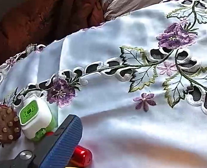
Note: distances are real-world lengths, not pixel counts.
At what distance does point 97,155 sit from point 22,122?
4.37 inches

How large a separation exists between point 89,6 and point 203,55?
0.404 m

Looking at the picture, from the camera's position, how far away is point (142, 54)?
0.277 metres

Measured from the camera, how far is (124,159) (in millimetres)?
198

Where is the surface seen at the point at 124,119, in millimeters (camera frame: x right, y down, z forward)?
(25, 45, 227)

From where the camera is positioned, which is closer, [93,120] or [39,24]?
[93,120]

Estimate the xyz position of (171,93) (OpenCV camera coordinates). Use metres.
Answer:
(0.085, 0.013, 0.220)

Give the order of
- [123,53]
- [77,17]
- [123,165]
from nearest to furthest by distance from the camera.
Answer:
[123,165]
[123,53]
[77,17]

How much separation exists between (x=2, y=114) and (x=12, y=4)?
0.782 meters

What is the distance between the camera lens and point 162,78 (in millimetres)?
239

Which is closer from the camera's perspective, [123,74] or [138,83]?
[138,83]

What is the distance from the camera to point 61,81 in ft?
1.021

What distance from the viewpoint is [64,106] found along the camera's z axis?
278mm

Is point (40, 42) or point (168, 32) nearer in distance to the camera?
point (168, 32)

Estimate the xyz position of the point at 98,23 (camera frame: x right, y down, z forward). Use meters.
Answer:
(-0.020, -0.175, 0.526)

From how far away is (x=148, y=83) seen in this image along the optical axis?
0.798 feet

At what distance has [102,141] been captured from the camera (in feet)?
0.727

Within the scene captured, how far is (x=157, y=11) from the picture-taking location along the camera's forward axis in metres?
0.327

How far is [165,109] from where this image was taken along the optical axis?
212mm

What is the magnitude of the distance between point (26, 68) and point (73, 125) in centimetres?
31.6

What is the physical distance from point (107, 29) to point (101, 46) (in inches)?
1.88

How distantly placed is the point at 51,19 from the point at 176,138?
1.805 feet

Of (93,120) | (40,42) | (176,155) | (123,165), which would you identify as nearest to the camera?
(176,155)
